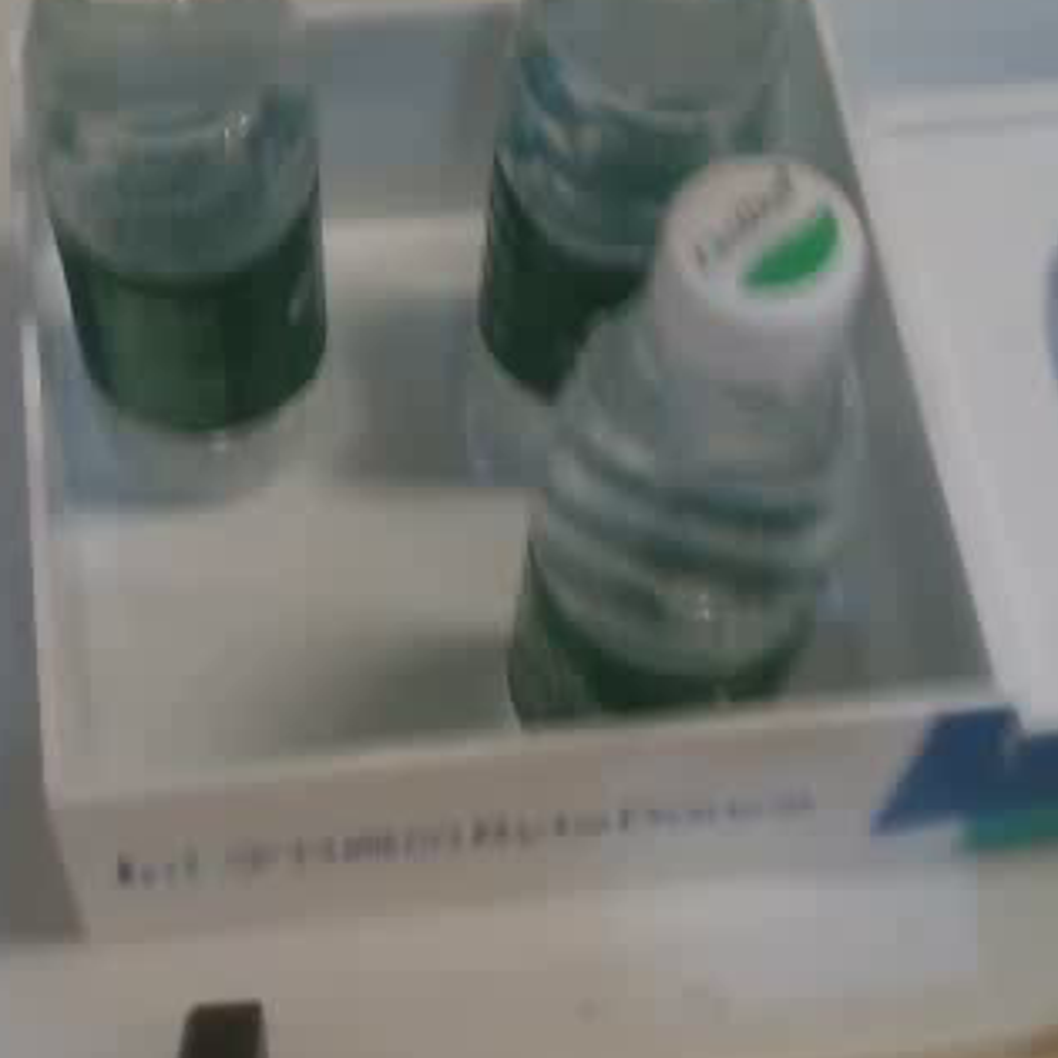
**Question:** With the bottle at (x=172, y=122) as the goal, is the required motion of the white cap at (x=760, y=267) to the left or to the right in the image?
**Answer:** Left

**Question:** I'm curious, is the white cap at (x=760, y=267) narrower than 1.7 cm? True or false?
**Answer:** False

